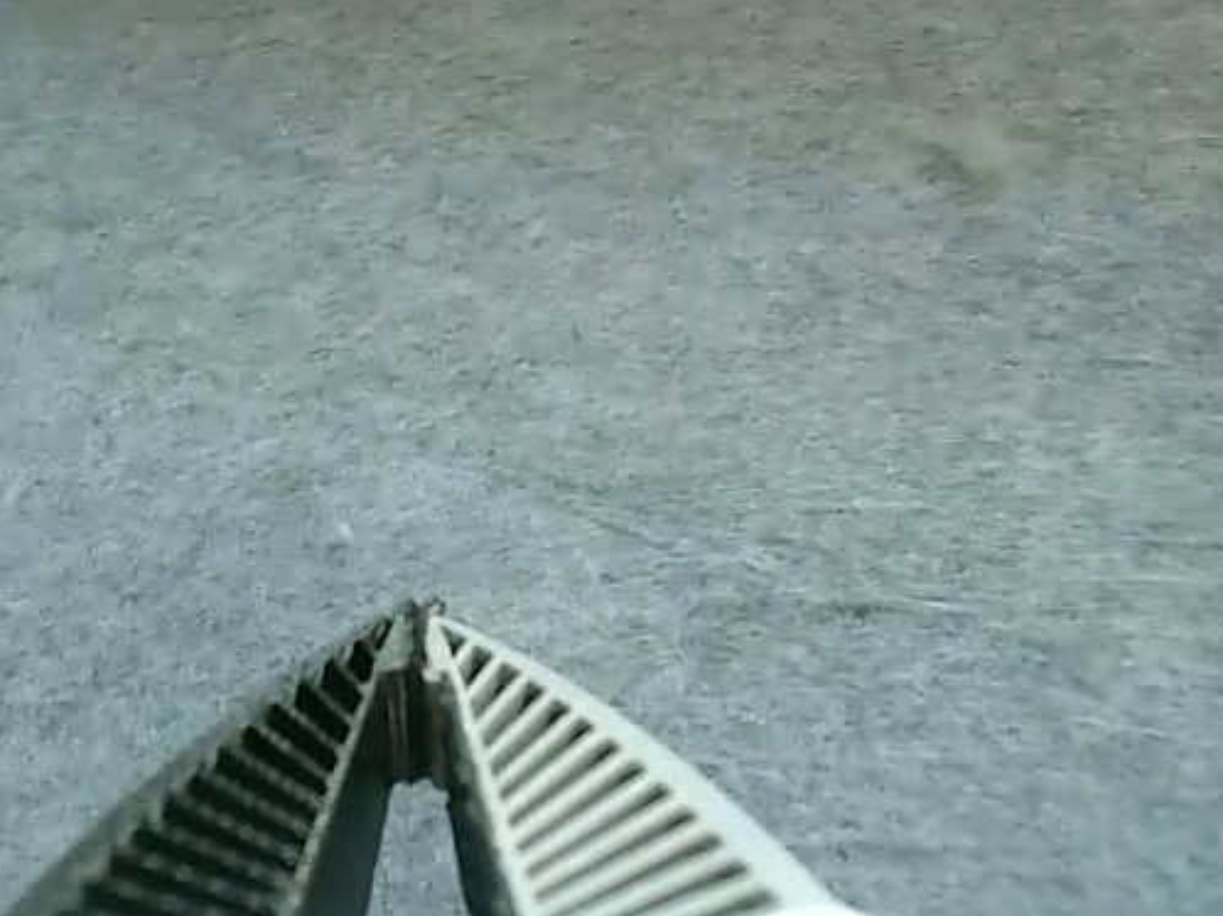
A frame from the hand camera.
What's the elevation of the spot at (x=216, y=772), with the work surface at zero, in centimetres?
10.5
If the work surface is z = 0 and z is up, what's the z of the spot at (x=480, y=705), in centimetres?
9.2
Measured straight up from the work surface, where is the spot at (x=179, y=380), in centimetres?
0.0
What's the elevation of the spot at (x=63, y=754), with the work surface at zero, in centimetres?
0.0
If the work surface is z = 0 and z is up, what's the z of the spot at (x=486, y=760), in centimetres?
9.9
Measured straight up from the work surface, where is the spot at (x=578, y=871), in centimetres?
10.6
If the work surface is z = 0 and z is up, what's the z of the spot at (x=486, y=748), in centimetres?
9.7
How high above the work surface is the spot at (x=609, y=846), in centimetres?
10.4
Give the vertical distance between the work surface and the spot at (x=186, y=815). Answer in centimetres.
10.8
